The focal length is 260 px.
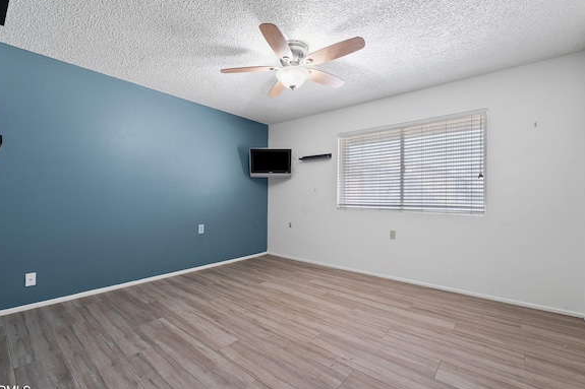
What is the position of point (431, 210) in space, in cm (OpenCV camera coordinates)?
(178, 21, 343)

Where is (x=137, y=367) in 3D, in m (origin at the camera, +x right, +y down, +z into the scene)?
(-1.05, 1.17, 1.73)

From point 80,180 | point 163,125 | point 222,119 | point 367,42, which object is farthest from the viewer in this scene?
point 222,119

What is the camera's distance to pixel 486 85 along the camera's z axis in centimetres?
305

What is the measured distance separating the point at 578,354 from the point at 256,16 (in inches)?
138

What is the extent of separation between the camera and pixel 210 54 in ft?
8.43

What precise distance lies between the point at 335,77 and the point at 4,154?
3230mm

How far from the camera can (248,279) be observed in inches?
141

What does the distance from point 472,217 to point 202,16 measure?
3.44m

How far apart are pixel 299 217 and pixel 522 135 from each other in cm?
314

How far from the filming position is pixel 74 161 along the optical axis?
279 centimetres

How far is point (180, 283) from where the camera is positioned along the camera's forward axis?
336 centimetres

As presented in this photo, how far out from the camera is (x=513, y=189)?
9.52 feet

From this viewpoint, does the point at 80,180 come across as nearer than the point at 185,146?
Yes

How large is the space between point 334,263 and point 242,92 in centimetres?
295

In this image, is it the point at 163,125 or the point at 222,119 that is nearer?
the point at 163,125

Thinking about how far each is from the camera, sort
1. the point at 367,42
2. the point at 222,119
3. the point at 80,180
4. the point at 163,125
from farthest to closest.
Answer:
the point at 222,119, the point at 163,125, the point at 80,180, the point at 367,42

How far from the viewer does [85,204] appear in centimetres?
288

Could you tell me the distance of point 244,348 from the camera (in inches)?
78.0

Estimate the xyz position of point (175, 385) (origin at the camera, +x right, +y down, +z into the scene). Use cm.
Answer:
(-72, 118, 159)

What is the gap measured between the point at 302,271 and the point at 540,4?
367 centimetres

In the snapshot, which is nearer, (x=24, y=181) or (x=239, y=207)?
(x=24, y=181)

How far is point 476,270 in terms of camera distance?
309 centimetres
